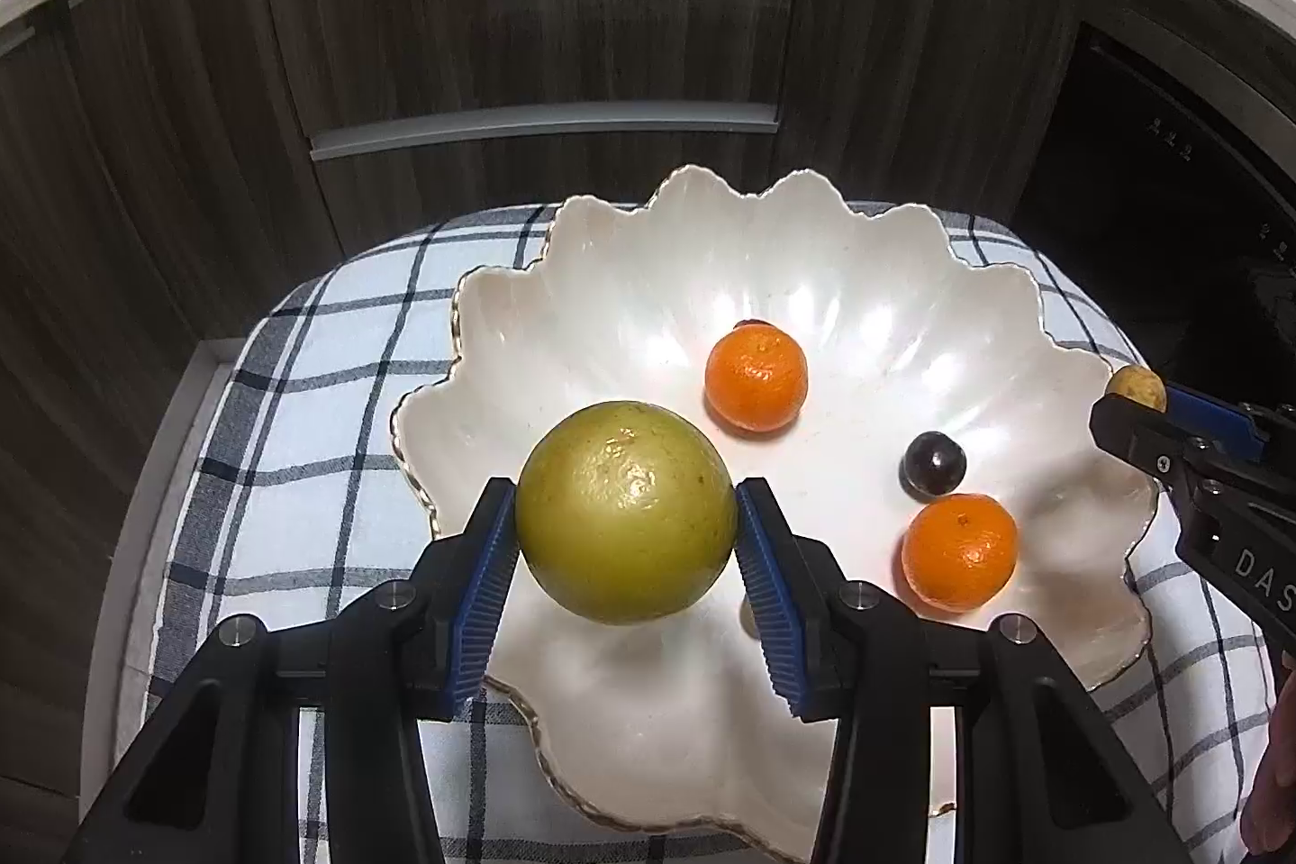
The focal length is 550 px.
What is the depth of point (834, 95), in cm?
59.1
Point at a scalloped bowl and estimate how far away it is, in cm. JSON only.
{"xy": [822, 242], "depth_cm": 26.7}
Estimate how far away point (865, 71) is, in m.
0.564
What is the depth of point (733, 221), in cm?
26.6
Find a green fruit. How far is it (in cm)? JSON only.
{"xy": [626, 513], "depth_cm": 9.6}
